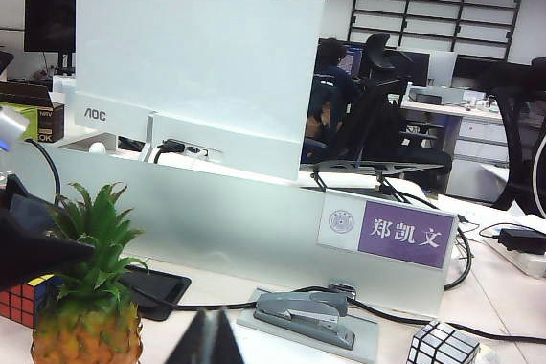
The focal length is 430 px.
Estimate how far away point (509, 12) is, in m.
5.81
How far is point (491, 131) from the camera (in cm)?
361.3
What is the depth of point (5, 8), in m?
4.60
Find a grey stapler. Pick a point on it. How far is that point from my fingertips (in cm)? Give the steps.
Where the fingertips would meet: pixel (210, 315), depth ~ 9.6 cm
Grey stapler: pixel (309, 314), depth ~ 56.8 cm
Ahead = object depth - fingertip depth = 56.8 - 9.6 = 47.2 cm
Right of the fingertips ~ 8.5 cm
Down from the fingertips ~ 18.2 cm
Straight-line distance = sqrt(ahead**2 + right**2 + down**2) = sqrt(47.2**2 + 8.5**2 + 18.2**2) = 51.3 cm
